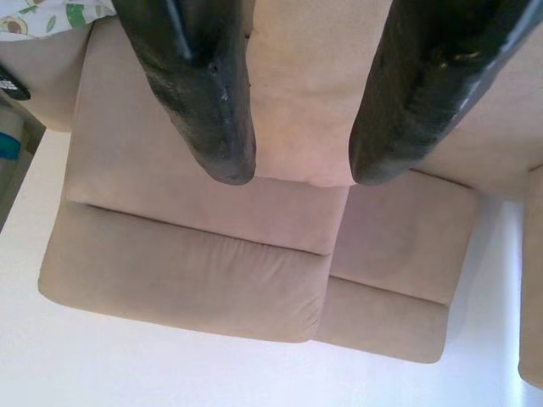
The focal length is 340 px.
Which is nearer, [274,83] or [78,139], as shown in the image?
[274,83]

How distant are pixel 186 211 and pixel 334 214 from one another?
0.306m

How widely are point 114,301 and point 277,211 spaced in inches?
14.49

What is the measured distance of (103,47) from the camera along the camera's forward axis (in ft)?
2.103

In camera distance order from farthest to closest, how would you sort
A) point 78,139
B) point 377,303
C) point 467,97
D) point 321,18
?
point 377,303
point 78,139
point 321,18
point 467,97

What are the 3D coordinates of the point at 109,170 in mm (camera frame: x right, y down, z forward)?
(-321, -75, 659)

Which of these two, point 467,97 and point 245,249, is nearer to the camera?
point 467,97

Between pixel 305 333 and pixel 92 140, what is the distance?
57.8cm

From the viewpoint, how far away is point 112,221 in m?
0.680

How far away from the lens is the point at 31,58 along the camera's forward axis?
0.607m

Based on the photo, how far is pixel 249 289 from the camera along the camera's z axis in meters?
0.705

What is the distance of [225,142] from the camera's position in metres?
0.072

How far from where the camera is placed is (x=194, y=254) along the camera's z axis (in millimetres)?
694

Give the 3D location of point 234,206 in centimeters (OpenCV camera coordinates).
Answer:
(-8.1, -0.7, 69.6)

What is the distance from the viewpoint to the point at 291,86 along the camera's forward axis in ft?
1.552

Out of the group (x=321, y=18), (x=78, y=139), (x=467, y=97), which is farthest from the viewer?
(x=78, y=139)

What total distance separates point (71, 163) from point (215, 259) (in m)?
0.338

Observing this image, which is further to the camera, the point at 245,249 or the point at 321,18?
the point at 245,249

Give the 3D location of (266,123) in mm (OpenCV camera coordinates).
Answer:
(-12, -135, 536)

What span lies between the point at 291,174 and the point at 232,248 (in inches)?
8.20

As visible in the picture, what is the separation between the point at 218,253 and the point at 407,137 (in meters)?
0.656

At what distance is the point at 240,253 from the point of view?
0.708 m

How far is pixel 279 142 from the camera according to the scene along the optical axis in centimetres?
55.3
